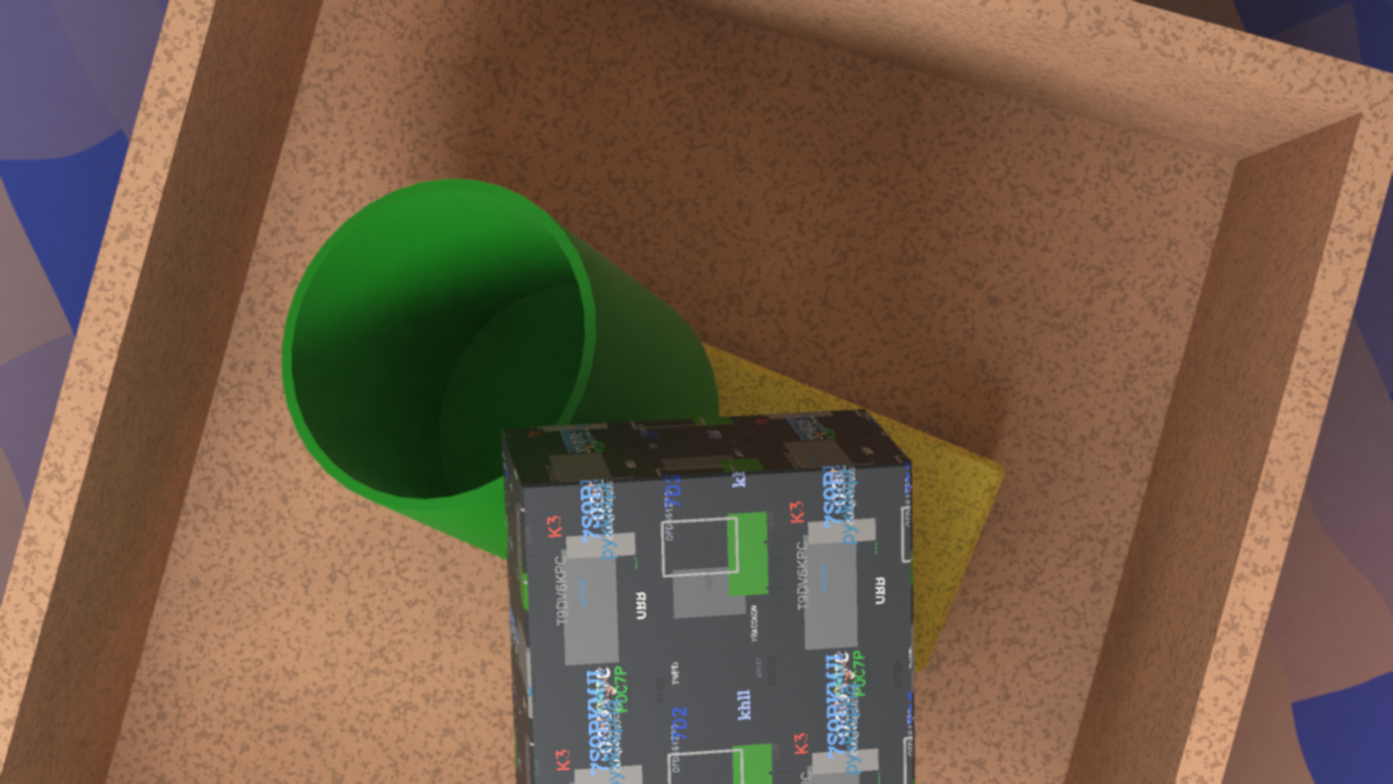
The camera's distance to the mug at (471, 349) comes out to 35 inches.
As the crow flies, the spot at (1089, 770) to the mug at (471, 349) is 9 inches.
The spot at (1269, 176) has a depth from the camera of 33 inches.
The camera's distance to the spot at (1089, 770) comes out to 34 inches.
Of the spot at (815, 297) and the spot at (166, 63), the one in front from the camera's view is the spot at (166, 63).
